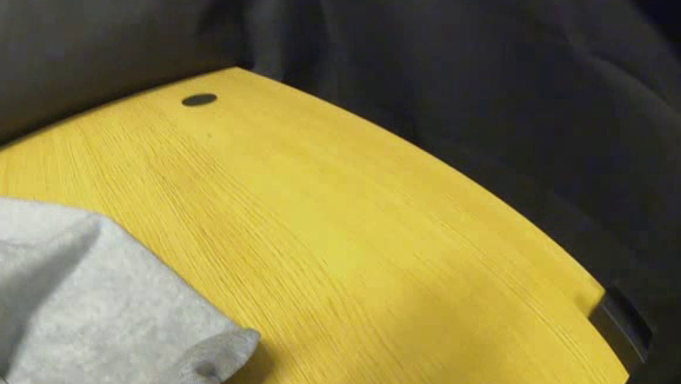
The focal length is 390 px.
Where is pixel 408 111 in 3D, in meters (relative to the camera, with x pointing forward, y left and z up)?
(0.771, -0.154, 0.189)

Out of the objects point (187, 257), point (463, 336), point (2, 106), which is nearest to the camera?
point (463, 336)

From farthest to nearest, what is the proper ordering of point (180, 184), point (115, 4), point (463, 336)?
point (115, 4) → point (180, 184) → point (463, 336)

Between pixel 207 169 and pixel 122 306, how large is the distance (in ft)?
0.664

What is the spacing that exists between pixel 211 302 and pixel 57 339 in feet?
0.382

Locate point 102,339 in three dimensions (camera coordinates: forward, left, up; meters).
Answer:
(0.192, 0.150, -0.109)

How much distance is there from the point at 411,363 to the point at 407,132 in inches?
25.33

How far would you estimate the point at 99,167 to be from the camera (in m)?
0.383

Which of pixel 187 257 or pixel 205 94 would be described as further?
pixel 205 94

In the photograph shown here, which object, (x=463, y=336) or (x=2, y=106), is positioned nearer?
(x=463, y=336)

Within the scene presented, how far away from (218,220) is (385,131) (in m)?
0.257

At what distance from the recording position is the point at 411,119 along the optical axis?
30.53 inches

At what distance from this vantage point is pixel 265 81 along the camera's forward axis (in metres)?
0.622

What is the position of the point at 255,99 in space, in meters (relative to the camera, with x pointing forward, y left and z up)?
(0.550, 0.115, 0.159)

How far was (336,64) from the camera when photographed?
0.808 metres

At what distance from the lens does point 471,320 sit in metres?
0.249

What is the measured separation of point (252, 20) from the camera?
0.673m

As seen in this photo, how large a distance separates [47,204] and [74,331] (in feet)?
0.563

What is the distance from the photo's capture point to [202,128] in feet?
1.527

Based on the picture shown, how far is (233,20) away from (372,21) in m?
0.270

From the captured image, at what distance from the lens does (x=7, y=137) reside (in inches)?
17.66

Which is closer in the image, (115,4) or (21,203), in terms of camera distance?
(21,203)

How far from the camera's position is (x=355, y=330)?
232 millimetres
